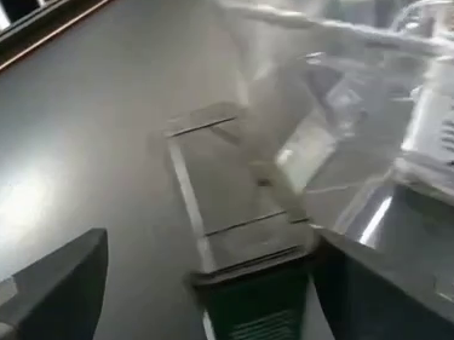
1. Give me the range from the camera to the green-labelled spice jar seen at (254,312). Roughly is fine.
4 inches.
